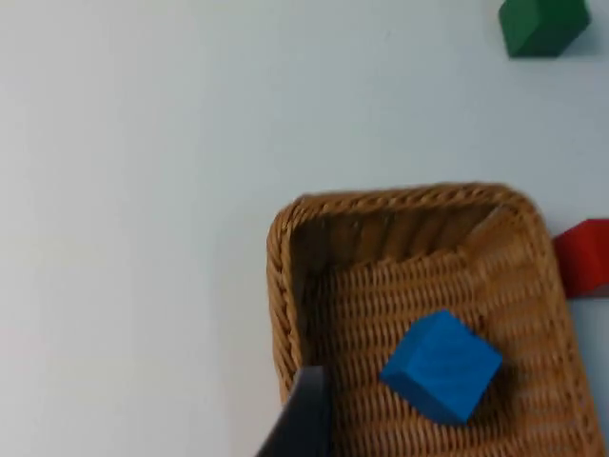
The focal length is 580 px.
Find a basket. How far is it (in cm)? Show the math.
Position in the image: (286, 287)
Edge pixels: (270, 319), (571, 319)
Size in the image = 571 - 270 = 301 px
Physical size ~ 20.3 cm
Distance = focal length * physical size / size in the image = 580 * 20.3 / 301 = 39.1 cm
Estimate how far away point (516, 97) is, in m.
0.524
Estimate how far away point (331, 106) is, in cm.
48.5
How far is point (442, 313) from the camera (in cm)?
37.6
